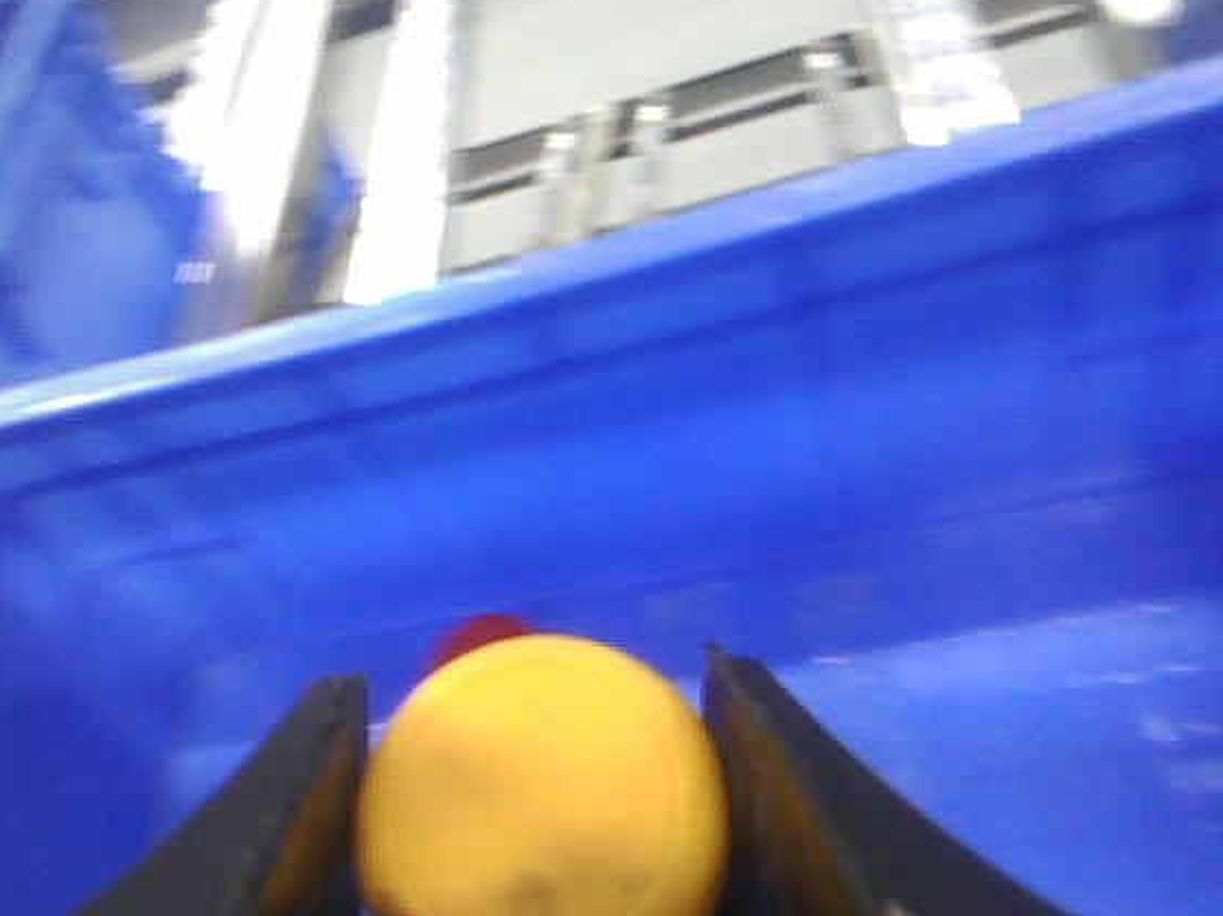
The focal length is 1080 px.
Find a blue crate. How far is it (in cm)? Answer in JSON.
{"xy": [869, 424], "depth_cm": 33.6}
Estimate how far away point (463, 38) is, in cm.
79.7
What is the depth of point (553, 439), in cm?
34.1
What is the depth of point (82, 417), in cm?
33.6
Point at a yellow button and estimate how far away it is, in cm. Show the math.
Location: (544, 818)
Edges: (358, 819), (726, 819)
Apparent span = 726 - 358 = 368 px
True span ≈ 3.5 cm
Distance from the camera = focal length × true span / apparent span = 1080 × 3.5 / 368 = 10.3 cm
